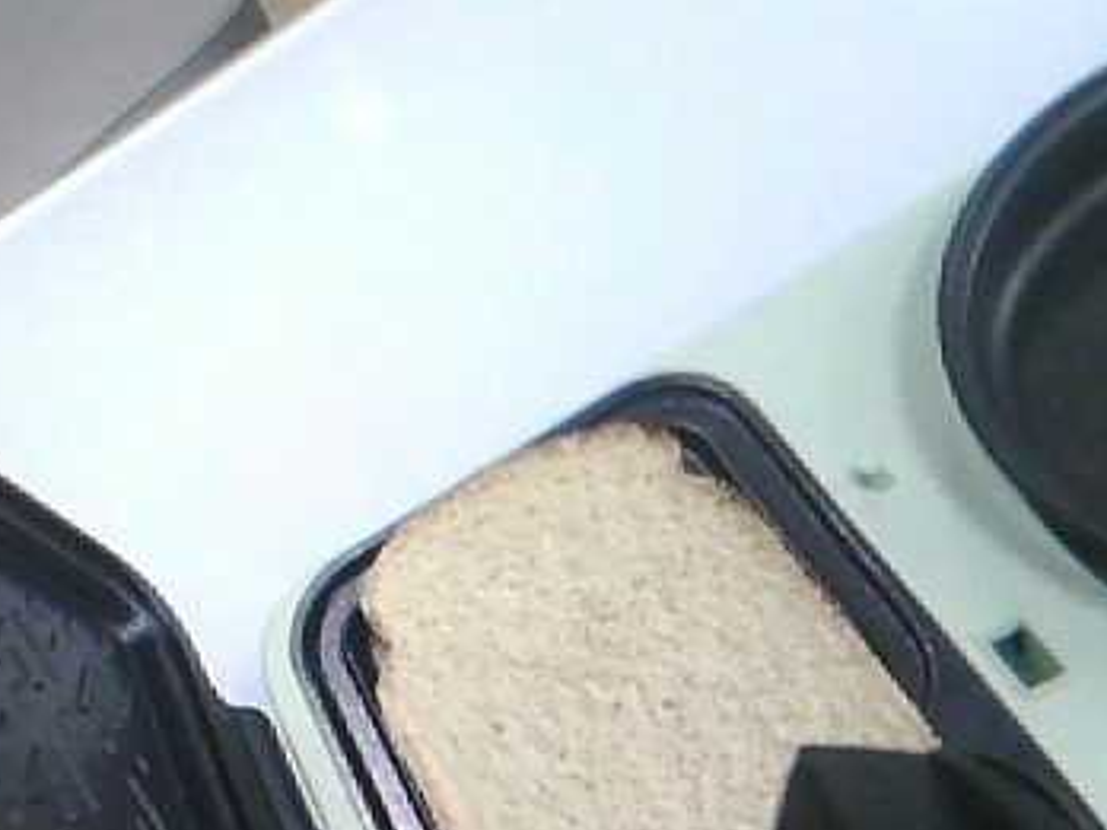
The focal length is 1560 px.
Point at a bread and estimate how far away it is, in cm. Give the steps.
Position in the image: (615, 659)
Edge pixels: (424, 798), (823, 593)
Size in the image = sqrt((823 - 424)**2 + (798 - 593)**2) = 449 px
Real size ~ 10.2 cm
Depth = focal length * real size / size in the image = 1560 * 10.2 / 449 = 35.4 cm
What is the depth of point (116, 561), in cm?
38.2
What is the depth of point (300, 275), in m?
0.582
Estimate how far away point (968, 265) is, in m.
0.375
